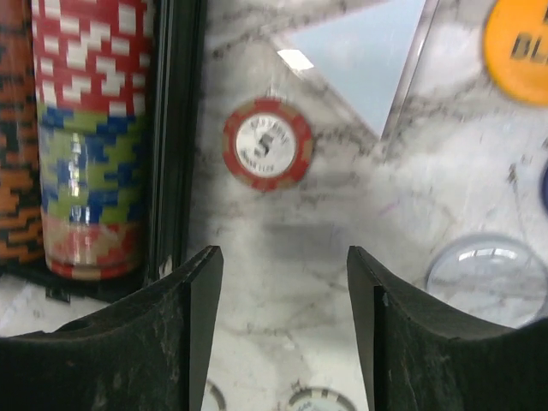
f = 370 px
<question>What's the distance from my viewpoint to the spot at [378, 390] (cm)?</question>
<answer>8.5 cm</answer>
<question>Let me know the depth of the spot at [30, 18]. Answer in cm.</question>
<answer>13.8 cm</answer>
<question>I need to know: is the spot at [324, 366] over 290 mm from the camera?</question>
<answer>nope</answer>
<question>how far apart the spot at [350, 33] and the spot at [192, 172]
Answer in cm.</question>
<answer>8.9 cm</answer>
